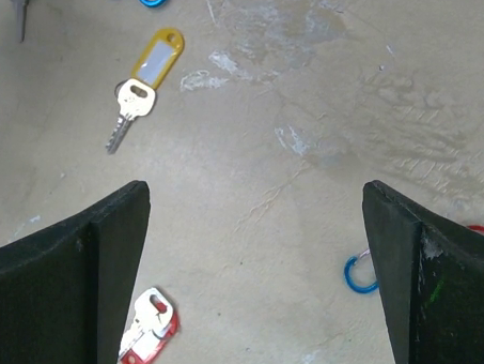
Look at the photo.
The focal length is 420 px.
- How long is the yellow-tagged key in reality? Round it.
- Approximately 4 centimetres.
- What does the yellow-tagged key measure across? Round it.
- Approximately 2 centimetres.
